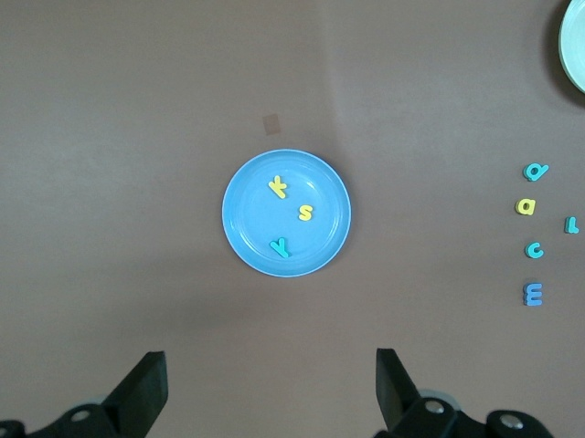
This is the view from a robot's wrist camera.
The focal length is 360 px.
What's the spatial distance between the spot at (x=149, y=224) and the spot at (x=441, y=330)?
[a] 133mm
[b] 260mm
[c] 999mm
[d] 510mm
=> d
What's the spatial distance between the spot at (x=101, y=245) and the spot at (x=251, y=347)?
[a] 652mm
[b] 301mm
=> b
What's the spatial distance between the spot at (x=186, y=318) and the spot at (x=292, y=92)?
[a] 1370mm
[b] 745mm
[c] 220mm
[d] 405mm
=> d
